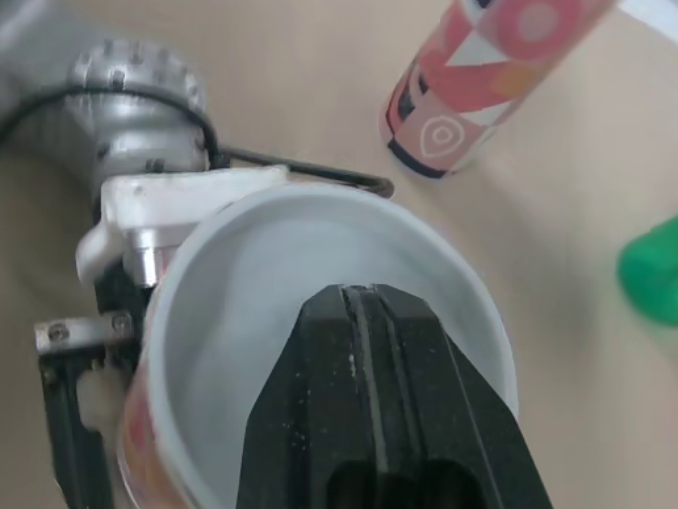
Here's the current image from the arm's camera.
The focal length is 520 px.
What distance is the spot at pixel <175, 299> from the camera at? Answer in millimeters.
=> 85 mm from the camera.
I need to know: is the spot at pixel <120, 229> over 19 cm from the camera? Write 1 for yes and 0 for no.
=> 0
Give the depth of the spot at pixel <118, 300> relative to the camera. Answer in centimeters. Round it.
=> Roughly 18 cm.
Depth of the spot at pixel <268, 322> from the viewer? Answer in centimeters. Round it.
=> Depth: 11 cm.
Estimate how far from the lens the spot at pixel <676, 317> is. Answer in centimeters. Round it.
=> Estimated at 35 cm.
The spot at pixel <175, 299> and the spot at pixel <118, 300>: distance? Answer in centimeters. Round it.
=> Estimated: 11 cm.
